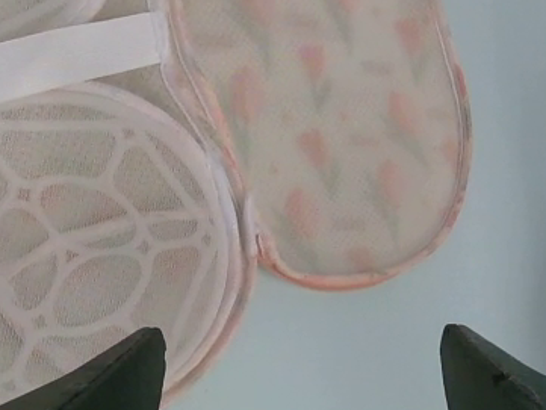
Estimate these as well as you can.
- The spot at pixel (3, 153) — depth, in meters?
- The spot at pixel (3, 153) sits about 0.266 meters away.
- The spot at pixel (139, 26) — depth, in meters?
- The spot at pixel (139, 26) sits about 0.290 meters away.
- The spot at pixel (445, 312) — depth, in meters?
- The spot at pixel (445, 312) sits about 0.385 meters away.
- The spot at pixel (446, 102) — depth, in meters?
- The spot at pixel (446, 102) sits about 0.394 meters away.
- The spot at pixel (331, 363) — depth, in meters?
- The spot at pixel (331, 363) sits about 0.342 meters away.
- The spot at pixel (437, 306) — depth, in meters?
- The spot at pixel (437, 306) sits about 0.383 meters away.
